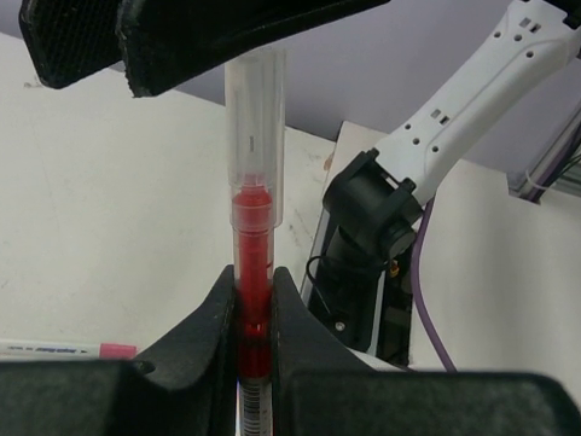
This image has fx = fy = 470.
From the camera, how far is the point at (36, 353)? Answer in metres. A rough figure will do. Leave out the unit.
0.40
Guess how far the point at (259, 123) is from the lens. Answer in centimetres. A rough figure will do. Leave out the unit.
10
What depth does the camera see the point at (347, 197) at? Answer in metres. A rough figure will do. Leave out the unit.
0.44
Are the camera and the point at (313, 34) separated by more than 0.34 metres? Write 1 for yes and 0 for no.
1
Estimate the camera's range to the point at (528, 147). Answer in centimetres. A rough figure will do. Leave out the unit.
71
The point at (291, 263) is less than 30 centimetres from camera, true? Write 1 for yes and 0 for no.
0
